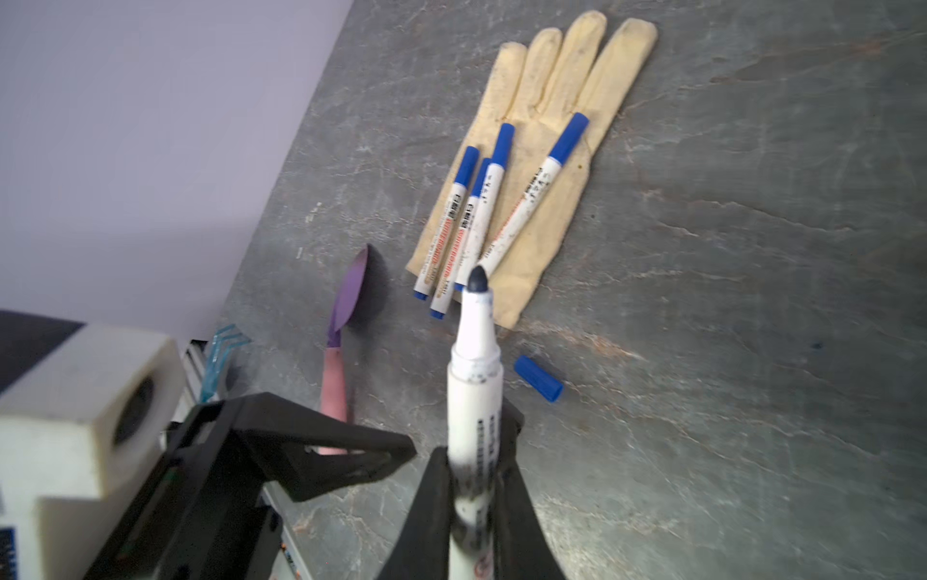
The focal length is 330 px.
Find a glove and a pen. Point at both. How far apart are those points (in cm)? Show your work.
Glove: at (545, 83), depth ≈ 27.7 cm
Pen: at (458, 190), depth ≈ 29.3 cm
Offset across the image ≈ 11.0 cm
Depth offset = 29.3 - 27.7 = 1.6 cm
Total distance = sqrt(offset across the image^2 + depth offset^2) = sqrt(11.0^2 + 1.6^2) = 11.1 cm
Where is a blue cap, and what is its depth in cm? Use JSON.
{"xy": [529, 371], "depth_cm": 23.1}
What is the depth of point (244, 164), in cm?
54.1
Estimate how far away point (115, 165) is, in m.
0.45
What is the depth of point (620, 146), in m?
0.24
